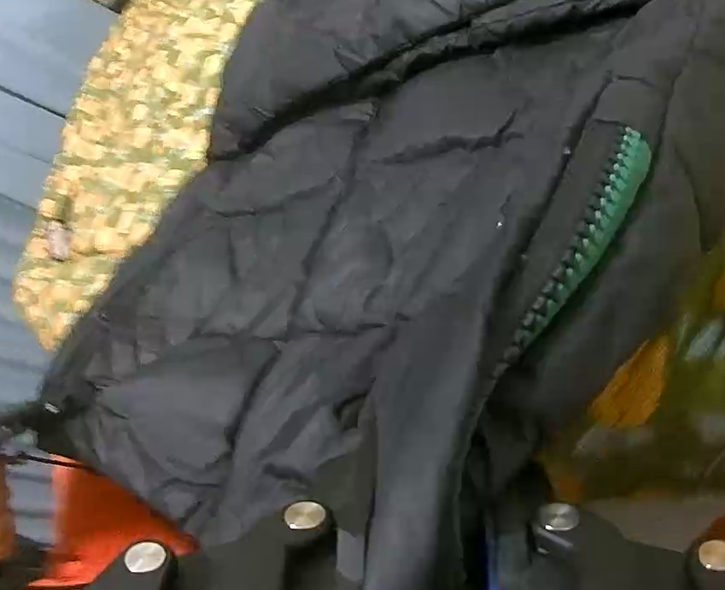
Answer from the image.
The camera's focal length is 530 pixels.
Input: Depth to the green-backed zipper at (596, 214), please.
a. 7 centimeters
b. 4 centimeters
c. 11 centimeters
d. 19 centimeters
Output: c
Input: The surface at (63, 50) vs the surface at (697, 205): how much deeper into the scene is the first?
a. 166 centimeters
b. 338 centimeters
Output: a
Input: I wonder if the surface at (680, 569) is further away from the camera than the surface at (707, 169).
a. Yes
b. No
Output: b
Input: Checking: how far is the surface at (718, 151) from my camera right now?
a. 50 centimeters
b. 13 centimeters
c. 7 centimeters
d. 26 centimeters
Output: b
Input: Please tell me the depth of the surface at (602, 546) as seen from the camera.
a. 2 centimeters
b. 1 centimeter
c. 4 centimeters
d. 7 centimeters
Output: d
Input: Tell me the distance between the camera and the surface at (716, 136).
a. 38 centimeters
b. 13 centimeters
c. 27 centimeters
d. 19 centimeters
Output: b
